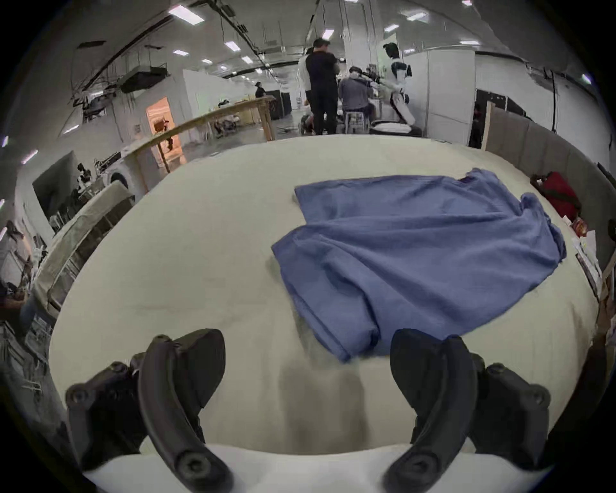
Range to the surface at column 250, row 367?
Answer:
approximately 13.2 centimeters
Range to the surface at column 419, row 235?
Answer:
approximately 18.9 centimeters
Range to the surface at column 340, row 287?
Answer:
approximately 16.3 centimeters
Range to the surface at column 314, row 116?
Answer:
approximately 225.2 centimeters
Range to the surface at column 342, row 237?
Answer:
approximately 19.7 centimeters
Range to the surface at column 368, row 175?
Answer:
approximately 38.5 centimeters
